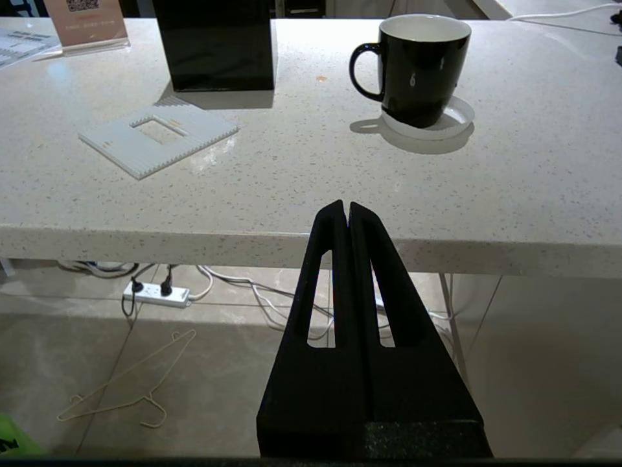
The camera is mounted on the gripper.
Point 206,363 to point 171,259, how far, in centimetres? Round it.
about 95 centimetres
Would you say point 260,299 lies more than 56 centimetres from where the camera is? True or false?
true
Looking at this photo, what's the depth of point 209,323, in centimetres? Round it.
about 132 centimetres
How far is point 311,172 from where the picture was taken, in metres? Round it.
about 0.41 metres
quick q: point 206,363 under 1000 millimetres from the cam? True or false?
false
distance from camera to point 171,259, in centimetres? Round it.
about 37 centimetres
